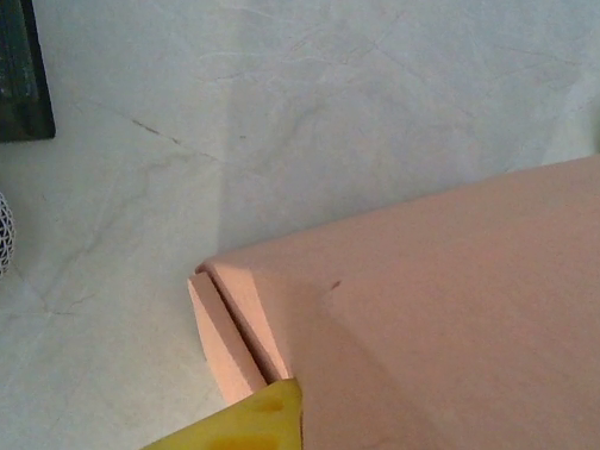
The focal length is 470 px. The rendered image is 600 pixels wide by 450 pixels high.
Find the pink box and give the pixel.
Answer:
(504, 339)

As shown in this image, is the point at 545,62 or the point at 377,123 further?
the point at 545,62

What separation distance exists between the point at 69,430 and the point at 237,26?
0.154 metres

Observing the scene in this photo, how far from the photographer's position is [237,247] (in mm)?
173

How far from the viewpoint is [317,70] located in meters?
0.190

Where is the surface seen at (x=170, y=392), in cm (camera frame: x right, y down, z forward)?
(-4.5, 5.8, 16.1)

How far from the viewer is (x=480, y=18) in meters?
0.225

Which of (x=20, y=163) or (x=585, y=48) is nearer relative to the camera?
(x=20, y=163)

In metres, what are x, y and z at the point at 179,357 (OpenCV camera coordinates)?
(-0.042, 0.047, 0.163)

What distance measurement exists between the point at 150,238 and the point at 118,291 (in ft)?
0.067

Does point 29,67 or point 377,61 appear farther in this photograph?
point 377,61

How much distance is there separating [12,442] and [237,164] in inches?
4.56

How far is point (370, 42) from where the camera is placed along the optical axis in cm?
20.1

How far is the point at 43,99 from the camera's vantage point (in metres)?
0.150

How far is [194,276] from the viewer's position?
0.539 feet

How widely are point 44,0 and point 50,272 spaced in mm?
90

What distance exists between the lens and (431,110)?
0.210 meters

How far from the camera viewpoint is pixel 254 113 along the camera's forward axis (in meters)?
0.179
